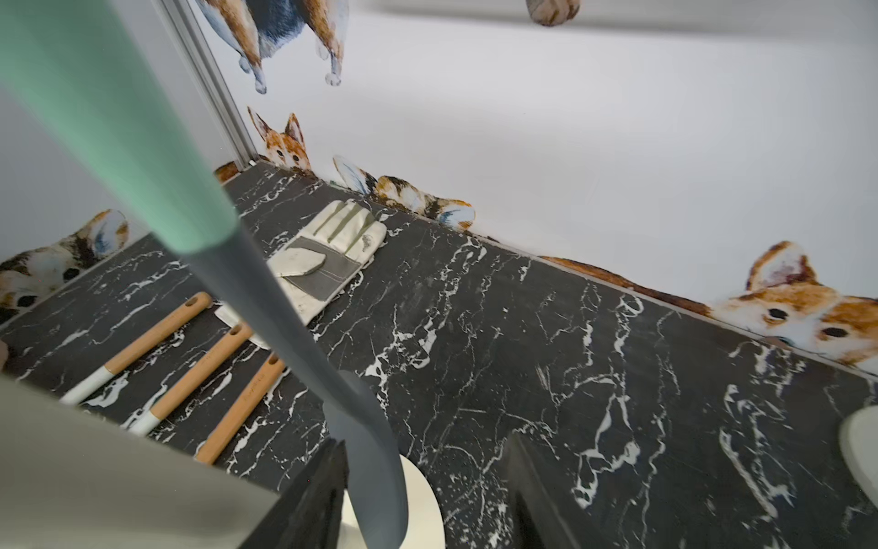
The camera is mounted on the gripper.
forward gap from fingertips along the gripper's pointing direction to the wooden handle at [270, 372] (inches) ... 7.5
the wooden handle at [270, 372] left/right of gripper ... left
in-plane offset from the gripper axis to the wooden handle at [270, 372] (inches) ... left: 6.7, down: 5.7
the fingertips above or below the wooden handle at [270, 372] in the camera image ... below
